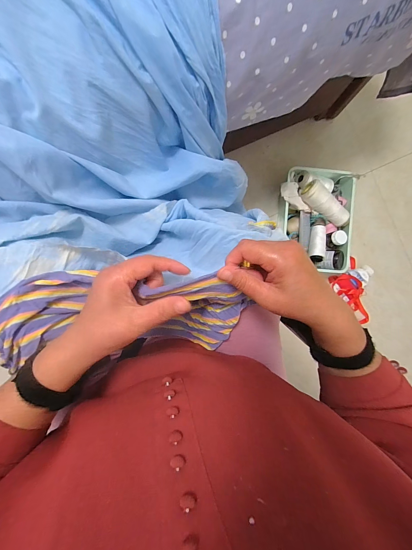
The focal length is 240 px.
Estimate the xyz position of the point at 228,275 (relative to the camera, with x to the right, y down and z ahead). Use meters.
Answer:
(0.023, 0.001, 0.257)

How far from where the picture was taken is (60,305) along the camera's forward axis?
33.8 cm

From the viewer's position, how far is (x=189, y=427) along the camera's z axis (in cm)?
21.0

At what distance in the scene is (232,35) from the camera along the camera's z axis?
34.3 cm

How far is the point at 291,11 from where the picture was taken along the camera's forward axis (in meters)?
0.35

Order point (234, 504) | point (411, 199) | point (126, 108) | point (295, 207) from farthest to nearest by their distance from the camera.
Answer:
point (411, 199) → point (295, 207) → point (126, 108) → point (234, 504)

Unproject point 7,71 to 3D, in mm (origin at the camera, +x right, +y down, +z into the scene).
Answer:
(-239, -244, 297)

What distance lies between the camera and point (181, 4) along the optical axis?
30.6 cm

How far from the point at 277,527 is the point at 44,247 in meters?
0.37

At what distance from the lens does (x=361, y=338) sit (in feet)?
0.89

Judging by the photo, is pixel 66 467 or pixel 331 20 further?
pixel 331 20

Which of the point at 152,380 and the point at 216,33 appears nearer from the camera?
the point at 152,380

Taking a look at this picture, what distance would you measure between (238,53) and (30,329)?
0.48 metres

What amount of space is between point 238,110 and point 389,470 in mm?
520

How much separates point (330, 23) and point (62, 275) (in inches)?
20.54

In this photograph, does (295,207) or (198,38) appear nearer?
(198,38)

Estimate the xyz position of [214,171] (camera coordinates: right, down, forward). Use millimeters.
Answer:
(14, -180, 434)

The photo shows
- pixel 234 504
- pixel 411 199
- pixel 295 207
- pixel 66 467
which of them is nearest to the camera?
pixel 234 504

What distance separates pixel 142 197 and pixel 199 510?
394 mm

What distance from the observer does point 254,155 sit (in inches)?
33.84

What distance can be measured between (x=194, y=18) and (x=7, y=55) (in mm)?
229

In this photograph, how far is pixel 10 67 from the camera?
0.980 feet

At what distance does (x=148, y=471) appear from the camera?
0.18 metres
